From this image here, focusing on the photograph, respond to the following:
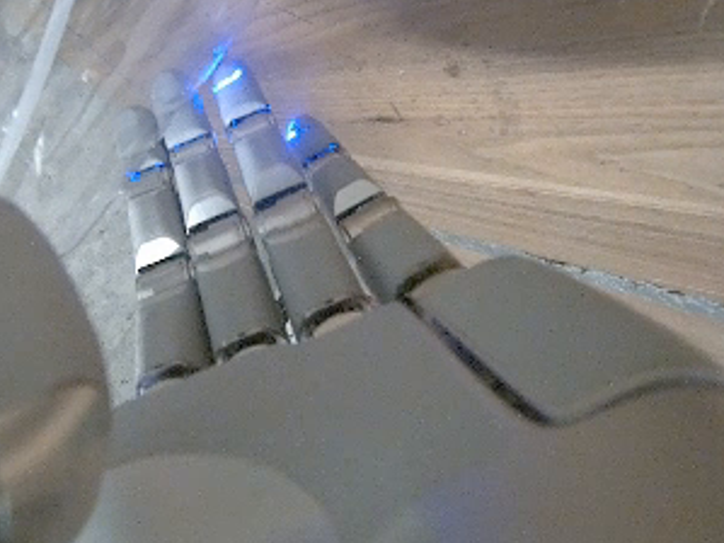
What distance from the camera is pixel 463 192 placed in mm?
317

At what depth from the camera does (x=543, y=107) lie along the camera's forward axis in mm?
214

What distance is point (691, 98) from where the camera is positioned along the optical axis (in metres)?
0.178

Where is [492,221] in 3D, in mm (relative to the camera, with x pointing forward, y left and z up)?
(331, -69, 27)

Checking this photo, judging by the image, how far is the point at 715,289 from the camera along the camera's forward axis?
26.7cm

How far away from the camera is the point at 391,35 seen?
0.724 feet

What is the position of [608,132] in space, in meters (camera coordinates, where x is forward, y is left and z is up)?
(0.209, -0.082, 0.045)

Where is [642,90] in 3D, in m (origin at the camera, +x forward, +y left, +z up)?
(0.184, -0.081, 0.051)

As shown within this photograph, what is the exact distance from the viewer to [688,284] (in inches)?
10.84

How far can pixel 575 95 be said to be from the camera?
20.1 cm

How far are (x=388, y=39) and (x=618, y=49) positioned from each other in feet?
0.279

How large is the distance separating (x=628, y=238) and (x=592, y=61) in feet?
0.339

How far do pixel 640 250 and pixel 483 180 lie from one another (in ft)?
0.230

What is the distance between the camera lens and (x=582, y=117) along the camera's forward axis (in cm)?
20.9

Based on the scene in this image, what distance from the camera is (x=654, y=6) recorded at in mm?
155
